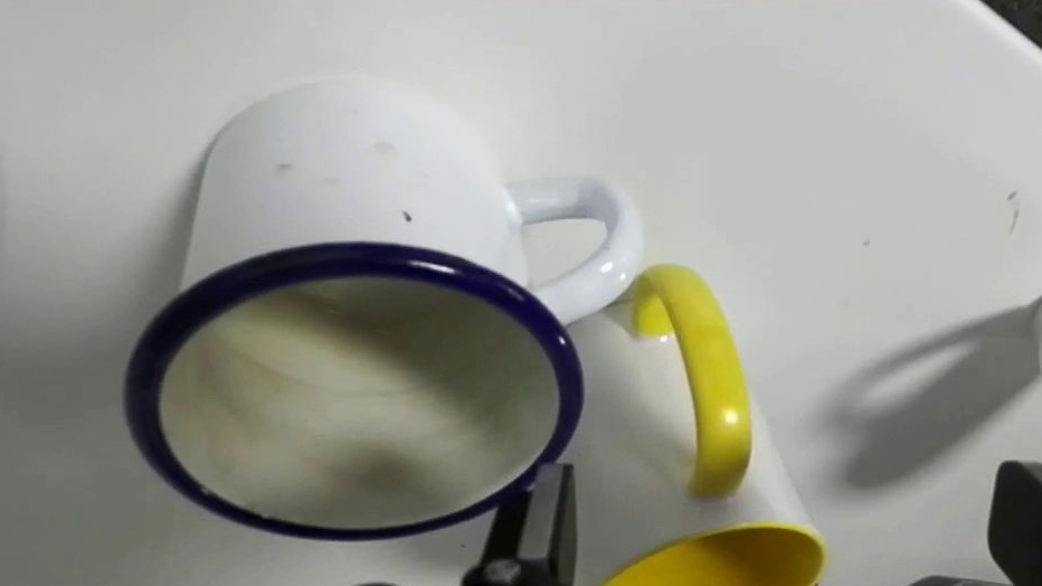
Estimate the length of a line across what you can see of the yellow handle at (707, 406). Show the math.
Physical span ≈ 7.0 cm
Endpoints: (660, 265), (735, 488)
Span in pixels = √((735 − 660)² + (488 − 265)²) = 235 px
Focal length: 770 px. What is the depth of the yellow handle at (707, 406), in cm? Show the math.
Distance = focal length × physical span ÷ span in pixels = 770 × 7.0 ÷ 235 = 22.9 cm
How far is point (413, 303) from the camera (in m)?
0.235
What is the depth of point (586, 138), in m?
0.216
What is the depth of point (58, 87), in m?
0.174
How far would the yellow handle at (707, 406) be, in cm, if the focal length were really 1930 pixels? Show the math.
Distance = focal length × physical span ÷ span in pixels = 1930 × 7.0 ÷ 235 = 57.5 cm
